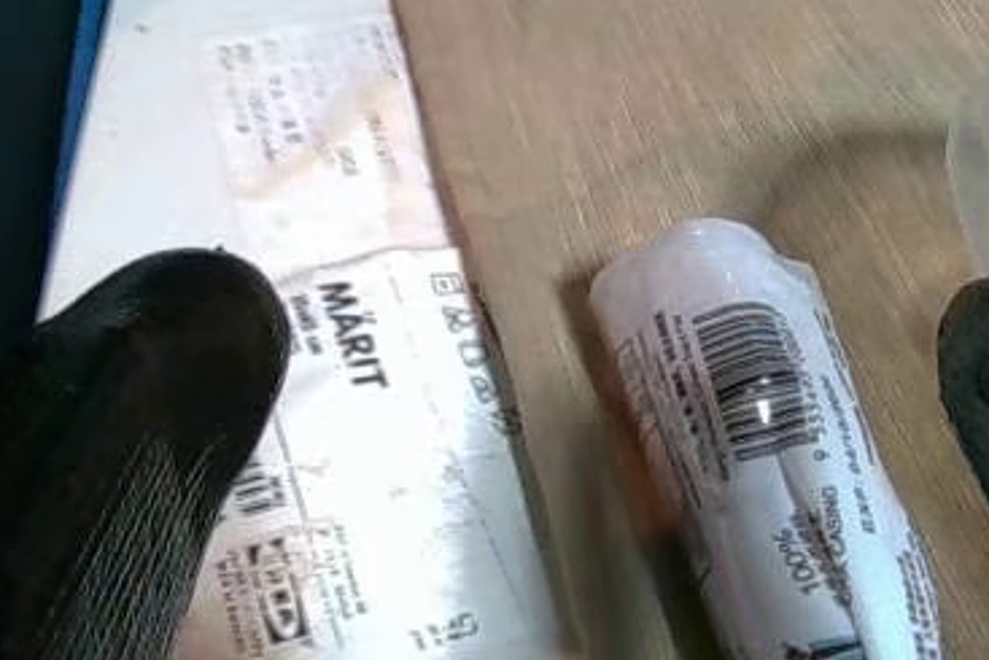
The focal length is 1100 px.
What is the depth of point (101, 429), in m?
0.070
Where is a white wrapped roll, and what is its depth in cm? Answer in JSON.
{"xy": [804, 515], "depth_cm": 15.1}
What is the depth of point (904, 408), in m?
0.198
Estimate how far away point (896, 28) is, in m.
0.289
